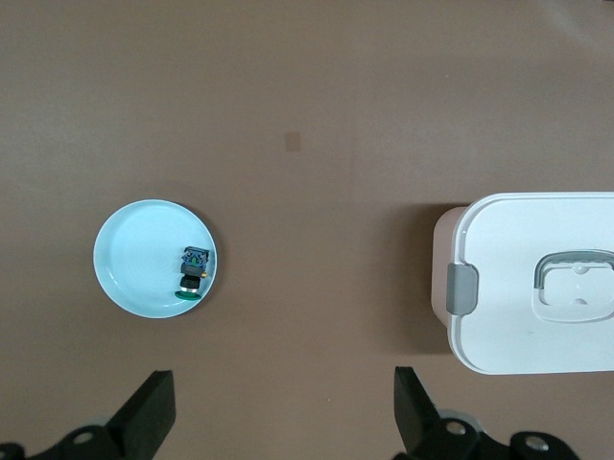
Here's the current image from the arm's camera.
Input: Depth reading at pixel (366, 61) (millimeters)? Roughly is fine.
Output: 565 mm.
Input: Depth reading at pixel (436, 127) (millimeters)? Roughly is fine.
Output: 583 mm.
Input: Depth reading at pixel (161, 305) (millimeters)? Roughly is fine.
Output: 588 mm.
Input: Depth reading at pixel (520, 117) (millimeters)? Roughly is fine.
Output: 588 mm.
